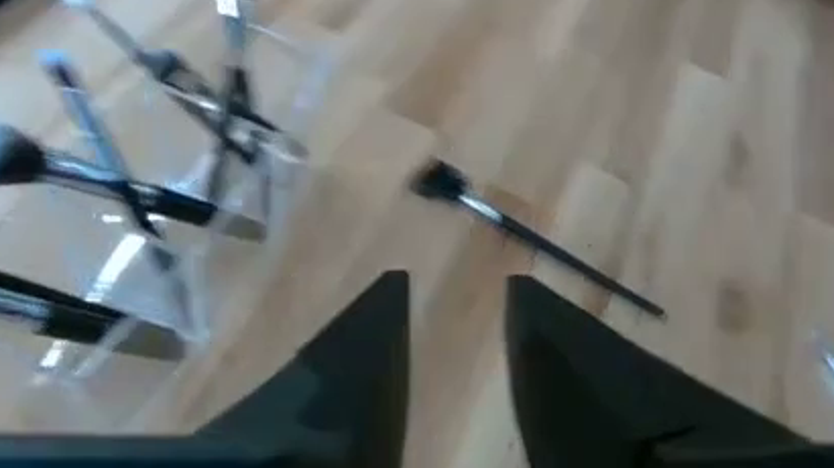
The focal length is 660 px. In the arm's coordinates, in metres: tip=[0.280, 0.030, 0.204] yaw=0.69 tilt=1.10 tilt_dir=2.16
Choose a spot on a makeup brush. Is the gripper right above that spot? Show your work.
Makeup brush: at (438, 180)
Where the gripper would land: below the image
Offset right in the image ≈ 0.040 m
Offset up in the image ≈ 0.203 m
Image right, in the arm's axes = (cos(yaw), sin(yaw)) = (cos(0.69), sin(0.69)) = (0.771, 0.637)
Image up, in the arm's axes = (-sin(yaw), cos(yaw)) = (-0.637, 0.771)
Move = offset right × image right + offset up × image up = 0.040 × (0.771, 0.637) + 0.203 × (-0.637, 0.771) = (-0.098, 0.182) m
Goal = tip + move = (0.280, 0.030) + (-0.098, 0.182) = (0.182, 0.212) m
Distance to move = √((-0.098)² + 0.182²) = 0.207 m
Lined up (within 0.02 m)? 0.207 ≥ 0.02, so no
